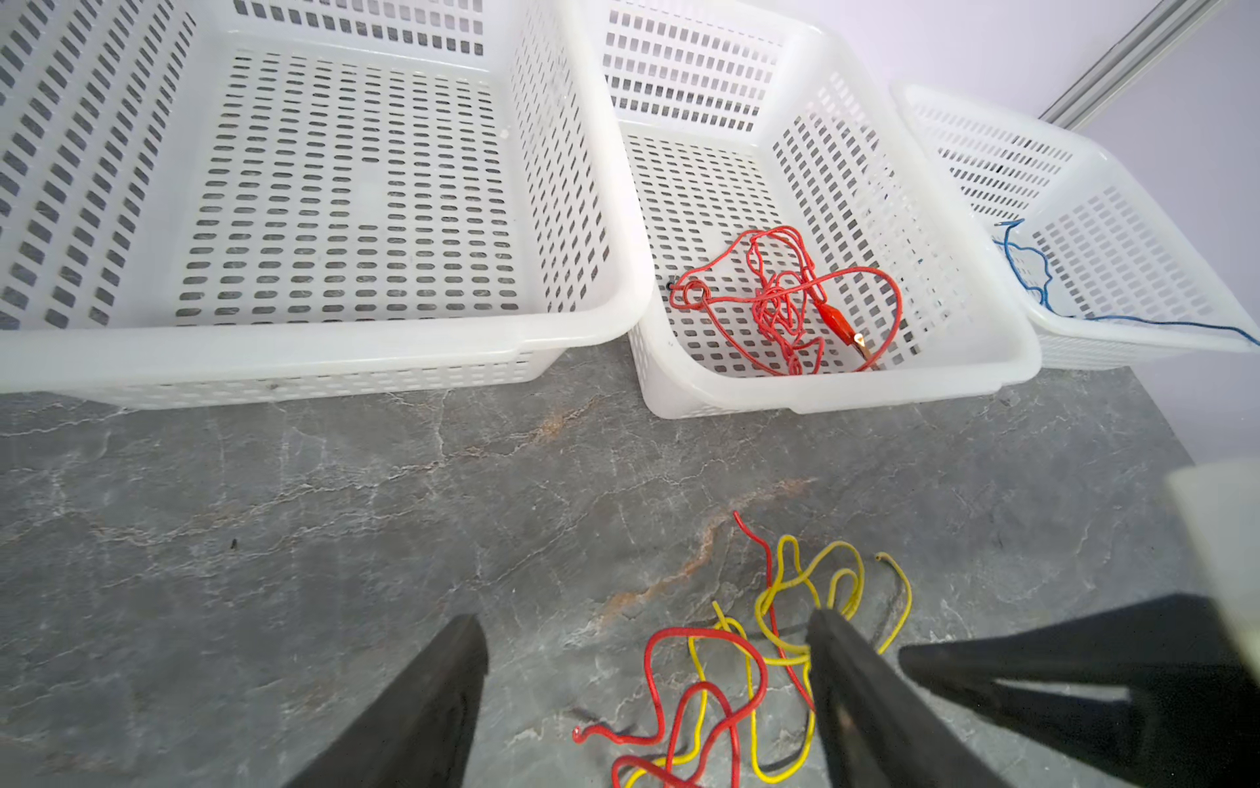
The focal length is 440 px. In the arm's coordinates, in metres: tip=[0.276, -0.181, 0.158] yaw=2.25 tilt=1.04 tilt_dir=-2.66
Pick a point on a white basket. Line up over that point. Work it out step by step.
White basket: pixel (286, 176)
Where the gripper would land: (537, 661)
Error right in the image ≈ -0.184 m
Error up in the image ≈ 0.245 m
Image right, in the arm's axes = (cos(yaw), sin(yaw)) = (cos(2.25), sin(2.25)) = (-0.628, 0.778)
Image up, in the arm's axes = (-sin(yaw), cos(yaw)) = (-0.778, -0.628)
Move = error right × image right + error up × image up = -0.184 × (-0.628, 0.778) + 0.245 × (-0.778, -0.628) = (-0.075, -0.297) m
Goal = tip + move = (0.276, -0.181) + (-0.075, -0.297) = (0.201, -0.478) m
Length of the move = √((-0.075)² + (-0.297)²) = 0.306 m
Lined up before moving (within 0.02 m)? 0.306 ≥ 0.02, so no
